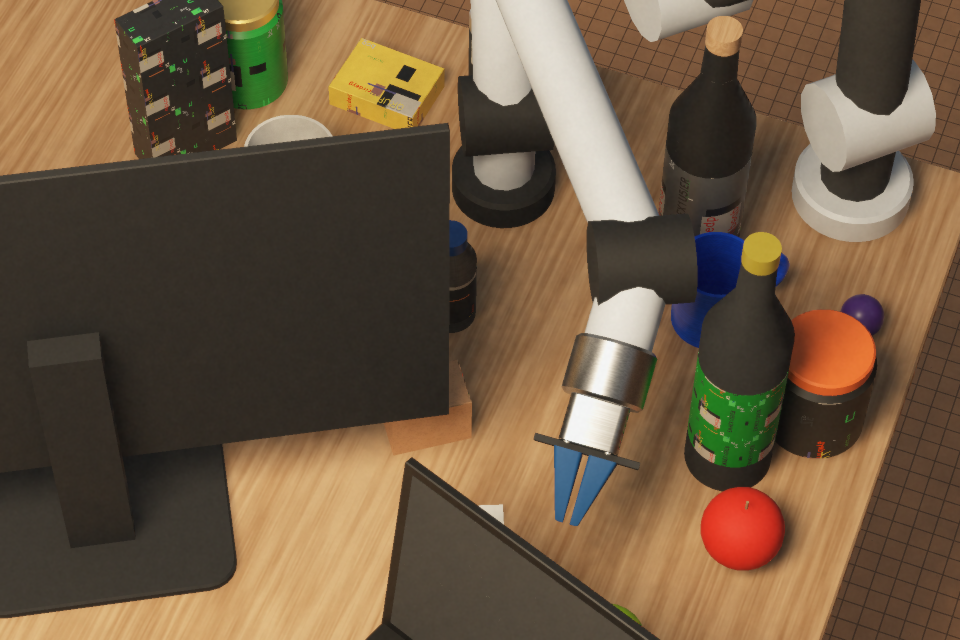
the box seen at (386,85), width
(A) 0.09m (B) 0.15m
A

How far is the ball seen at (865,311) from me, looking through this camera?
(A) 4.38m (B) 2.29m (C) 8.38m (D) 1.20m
B

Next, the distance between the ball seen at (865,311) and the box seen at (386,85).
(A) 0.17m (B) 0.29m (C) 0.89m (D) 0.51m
D

